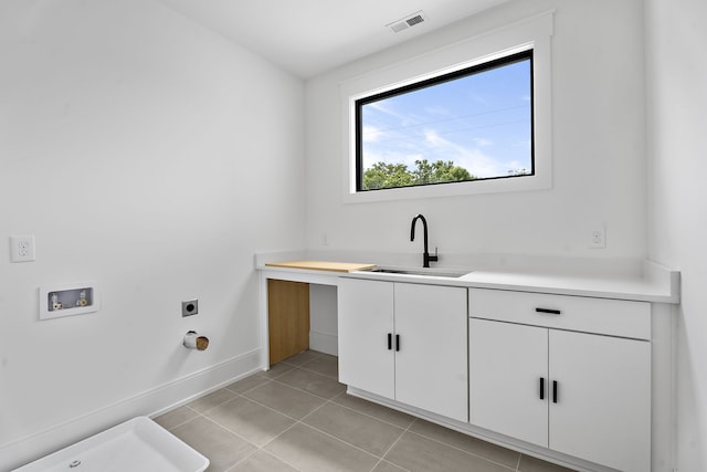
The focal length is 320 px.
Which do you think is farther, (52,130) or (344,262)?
(344,262)

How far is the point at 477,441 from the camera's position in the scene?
1.70 m

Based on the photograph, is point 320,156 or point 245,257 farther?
point 320,156

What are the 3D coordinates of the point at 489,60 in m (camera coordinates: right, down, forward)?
(0.93, -1.20, 2.22)

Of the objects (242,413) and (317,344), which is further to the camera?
(317,344)

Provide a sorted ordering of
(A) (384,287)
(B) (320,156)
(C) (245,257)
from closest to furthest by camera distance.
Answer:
1. (A) (384,287)
2. (C) (245,257)
3. (B) (320,156)

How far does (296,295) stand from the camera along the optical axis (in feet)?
9.73

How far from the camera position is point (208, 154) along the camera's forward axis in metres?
2.30

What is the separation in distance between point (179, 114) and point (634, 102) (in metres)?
2.68

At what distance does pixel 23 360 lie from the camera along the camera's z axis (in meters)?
1.50

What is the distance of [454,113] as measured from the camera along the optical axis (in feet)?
7.99

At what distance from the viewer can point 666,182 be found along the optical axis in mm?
1407

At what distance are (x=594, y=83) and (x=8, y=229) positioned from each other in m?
3.06

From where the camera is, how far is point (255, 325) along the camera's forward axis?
104 inches

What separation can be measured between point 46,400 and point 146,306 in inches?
23.0

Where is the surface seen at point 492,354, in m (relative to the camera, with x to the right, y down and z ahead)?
(0.69, 0.59, 1.62)

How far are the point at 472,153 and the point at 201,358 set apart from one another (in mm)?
2398

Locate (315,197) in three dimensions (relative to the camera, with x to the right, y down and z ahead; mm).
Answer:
(-360, -366, 3066)

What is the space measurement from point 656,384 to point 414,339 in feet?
3.37

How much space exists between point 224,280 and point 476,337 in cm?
175

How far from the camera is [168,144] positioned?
6.81 ft

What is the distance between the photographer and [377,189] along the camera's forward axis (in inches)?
108

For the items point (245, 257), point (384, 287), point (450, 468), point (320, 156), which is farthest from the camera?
point (320, 156)
